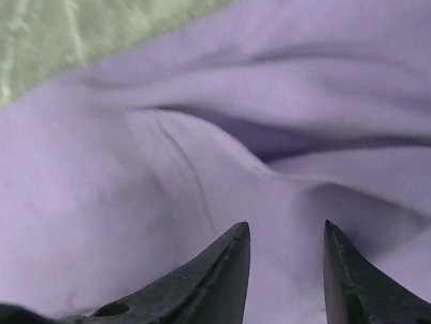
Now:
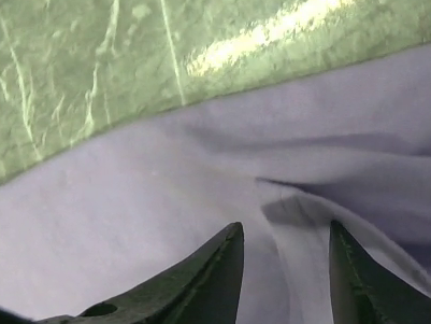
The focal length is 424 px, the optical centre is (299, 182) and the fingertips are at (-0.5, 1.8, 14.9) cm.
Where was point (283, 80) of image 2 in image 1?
[158, 35]
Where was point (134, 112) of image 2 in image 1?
[43, 79]
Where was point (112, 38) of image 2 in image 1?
[23, 14]
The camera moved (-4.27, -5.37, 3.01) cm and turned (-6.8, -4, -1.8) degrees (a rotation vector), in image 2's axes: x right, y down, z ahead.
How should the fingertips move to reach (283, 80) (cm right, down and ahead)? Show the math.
Same point in image 1: (158, 35)
Lens distortion: small
With the camera's turn undone = (158, 35) rotated by (6.8, 4, 1.8) degrees = (190, -24)
Disparity in y = -24 - 80 = -104 px
Pixels from centre = -24 - 182 = -206 px
Depth = (focal length · move down - pixels from centre · move ahead) / disparity = (424 · (-5.37) - (-206) · 3.01) / (-104) = (-2276.88 - (-620.06)) / (-104) = -1656.82 / (-104) = 15.9 cm
Right of the camera = (x - centre x) · depth / focal length = (283 - 299) · 15.9 / 424 = -0.6 cm
Down from the camera = (y - centre y) · depth / focal length = (80 - 182) · 15.9 / 424 = -3.8 cm
Offset = (right, down, depth) - fingertips = (-0.6, -3.8, 15.9) - (-0.5, 1.8, 14.9) = (-0.1, -5.6, 1.0) cm
Between the fingers? no
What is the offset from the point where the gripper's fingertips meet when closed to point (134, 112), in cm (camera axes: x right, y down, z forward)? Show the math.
Same point in image 1: (43, 79)
Lens distortion: small
With the camera's turn undone = (43, 79) rotated by (6.8, 4, 1.8) degrees = (77, 21)
Disparity in y = 21 - 112 = -91 px
Pixels from centre = 21 - 182 = -161 px
Depth = (focal length · move down - pixels from centre · move ahead) / disparity = (424 · (-5.37) - (-161) · 3.01) / (-91) = (-2276.88 - (-484.61)) / (-91) = -1792.27 / (-91) = 19.7 cm
Right of the camera = (x - centre x) · depth / focal length = (134 - 299) · 19.7 / 424 = -7.7 cm
Down from the camera = (y - centre y) · depth / focal length = (112 - 182) · 19.7 / 424 = -3.3 cm
Offset = (right, down, depth) - fingertips = (-7.7, -3.3, 19.7) - (-0.5, 1.8, 14.9) = (-7.2, -5.1, 4.8) cm
Between the fingers? no
